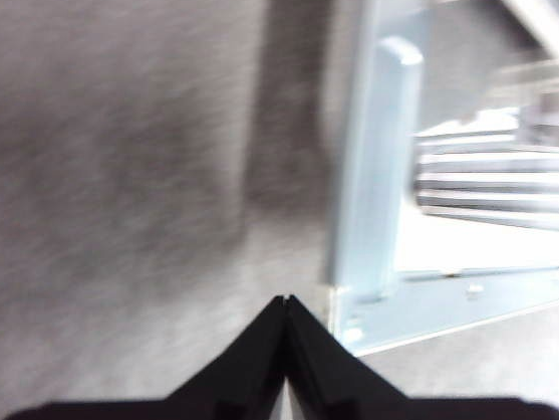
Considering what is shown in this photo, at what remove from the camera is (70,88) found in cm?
11.7

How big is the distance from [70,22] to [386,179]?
9.5 cm

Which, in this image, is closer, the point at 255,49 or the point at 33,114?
the point at 33,114

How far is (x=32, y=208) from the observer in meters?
0.113

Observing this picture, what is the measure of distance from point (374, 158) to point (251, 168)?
4.6cm

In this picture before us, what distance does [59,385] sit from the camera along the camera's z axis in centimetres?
12.2

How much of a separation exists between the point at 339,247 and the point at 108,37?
8.3cm

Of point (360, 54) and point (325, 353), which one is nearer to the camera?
point (325, 353)

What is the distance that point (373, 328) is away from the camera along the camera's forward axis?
0.129 meters

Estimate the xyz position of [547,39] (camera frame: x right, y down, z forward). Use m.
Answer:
(0.131, -0.084, 0.225)

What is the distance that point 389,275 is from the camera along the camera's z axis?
5.38 inches

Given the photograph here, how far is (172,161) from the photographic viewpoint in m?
0.138

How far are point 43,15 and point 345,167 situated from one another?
0.084 metres

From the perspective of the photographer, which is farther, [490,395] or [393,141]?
[490,395]

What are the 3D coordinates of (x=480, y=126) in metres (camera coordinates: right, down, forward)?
(0.118, -0.049, 0.268)

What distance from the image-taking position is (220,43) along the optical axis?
145 mm

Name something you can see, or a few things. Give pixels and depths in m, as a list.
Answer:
- pale bar handle (391, 128): 0.140 m

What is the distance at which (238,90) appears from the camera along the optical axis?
5.98 inches
